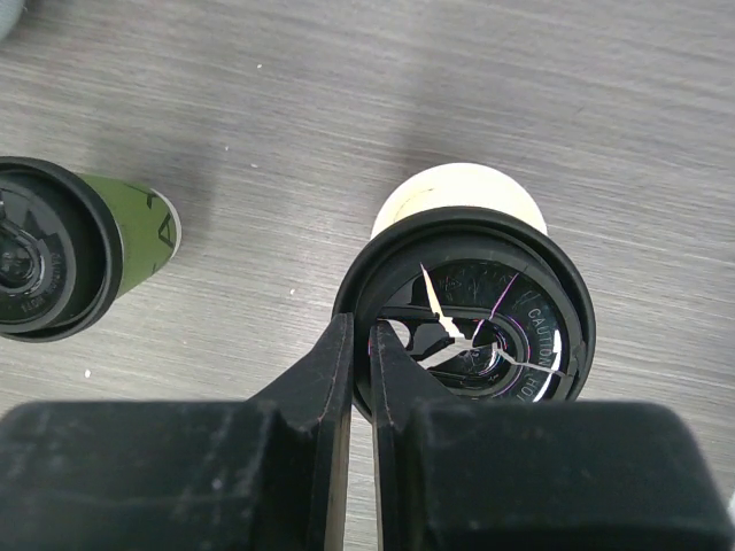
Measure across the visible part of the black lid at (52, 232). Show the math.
Physical size ≈ 6.8 cm
Opposite edges: (52, 178), (52, 326)
Apparent size = 326 - 178 = 148 px
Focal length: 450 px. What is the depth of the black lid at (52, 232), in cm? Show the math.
Depth = focal length · physical size / apparent size = 450 · 6.8 / 148 = 20.7 cm
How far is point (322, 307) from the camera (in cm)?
32.7
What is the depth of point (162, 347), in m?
0.335
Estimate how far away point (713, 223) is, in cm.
31.0
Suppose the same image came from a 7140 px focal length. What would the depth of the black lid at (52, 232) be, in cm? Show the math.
Depth = focal length · physical size / apparent size = 7140 · 6.8 / 148 = 328.1 cm
